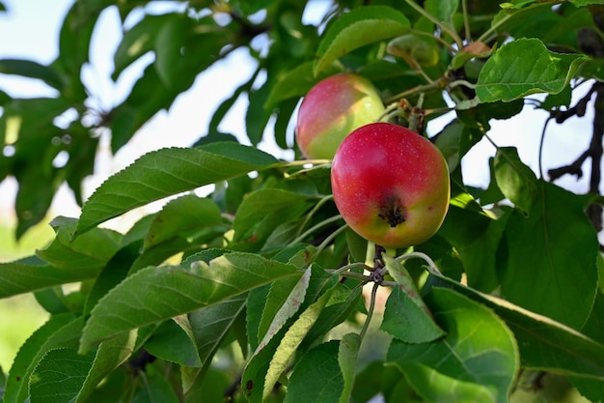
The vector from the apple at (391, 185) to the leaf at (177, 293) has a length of 127mm.
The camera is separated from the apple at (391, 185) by 569mm.
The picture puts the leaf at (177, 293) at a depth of 509mm.
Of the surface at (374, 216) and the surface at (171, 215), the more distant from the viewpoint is the surface at (171, 215).
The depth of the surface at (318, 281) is 542mm.
